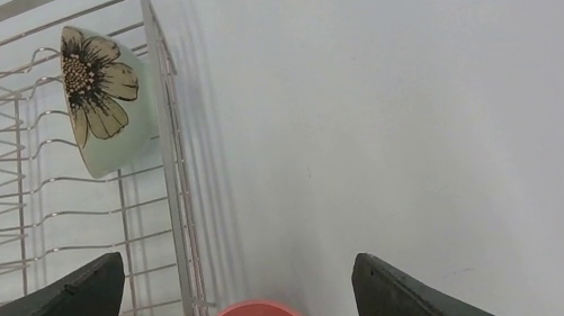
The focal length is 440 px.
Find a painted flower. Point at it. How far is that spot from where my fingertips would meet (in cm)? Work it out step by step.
Where the fingertips would meet: pixel (233, 255), depth ≈ 14.9 cm
Painted flower: pixel (100, 95), depth ≈ 30.7 cm
Ahead = object depth − fingertip depth = 30.7 − 14.9 = 15.8 cm
Right of the fingertips ≈ -9.3 cm
Down from the fingertips ≈ -9.3 cm
Straight-line distance = √(ahead² + right² + down²) = √(15.8² + (-9.3)² + (-9.3)²) = 20.6 cm
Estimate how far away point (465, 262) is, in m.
0.325
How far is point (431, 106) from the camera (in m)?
0.359
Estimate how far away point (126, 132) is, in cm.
32.5
